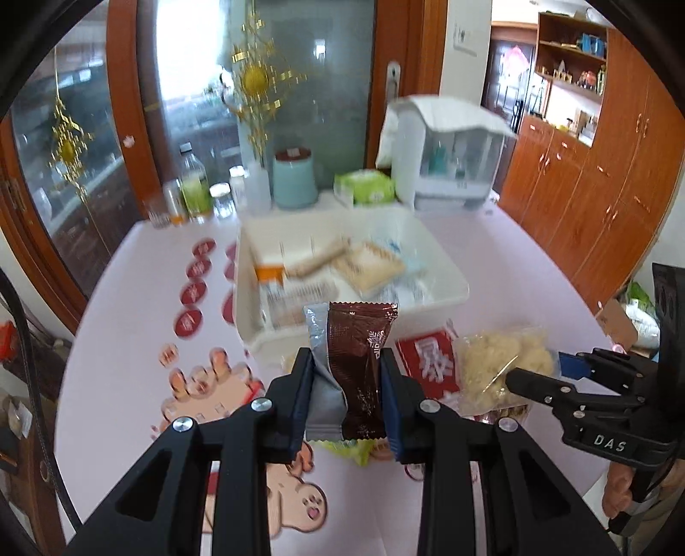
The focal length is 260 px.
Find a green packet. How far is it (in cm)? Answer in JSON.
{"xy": [362, 186], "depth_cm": 60.2}
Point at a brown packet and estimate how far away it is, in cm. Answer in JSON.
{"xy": [358, 331], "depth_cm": 12.2}
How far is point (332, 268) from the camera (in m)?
0.462
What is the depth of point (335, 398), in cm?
10.3
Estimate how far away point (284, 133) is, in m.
0.592
